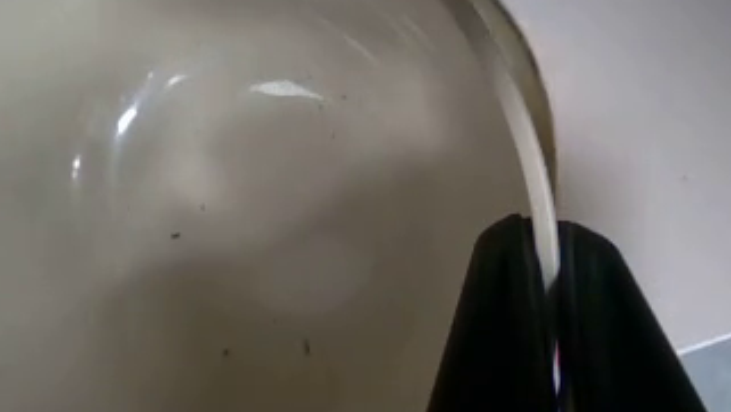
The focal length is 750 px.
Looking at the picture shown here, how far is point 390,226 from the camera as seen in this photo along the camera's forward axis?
185mm

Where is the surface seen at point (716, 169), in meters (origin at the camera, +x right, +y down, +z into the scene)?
(0.096, -0.010, 0.193)

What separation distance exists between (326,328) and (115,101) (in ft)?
0.248

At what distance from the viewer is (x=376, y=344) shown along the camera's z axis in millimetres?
186

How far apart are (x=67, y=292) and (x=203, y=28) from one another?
0.238 ft

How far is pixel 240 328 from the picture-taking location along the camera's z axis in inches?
7.78

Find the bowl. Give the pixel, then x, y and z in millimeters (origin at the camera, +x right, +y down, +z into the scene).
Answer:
[151, 244], at (-53, 10, 200)

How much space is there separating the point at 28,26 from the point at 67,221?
47 mm

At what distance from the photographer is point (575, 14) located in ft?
0.707

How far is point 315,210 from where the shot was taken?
0.630ft

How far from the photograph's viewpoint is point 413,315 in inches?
7.14

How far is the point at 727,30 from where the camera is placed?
0.197 m

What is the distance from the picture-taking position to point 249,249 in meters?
0.198

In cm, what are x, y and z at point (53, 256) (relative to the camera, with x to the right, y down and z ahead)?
(-7.4, 1.3, 19.6)

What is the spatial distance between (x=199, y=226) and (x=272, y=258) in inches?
0.79
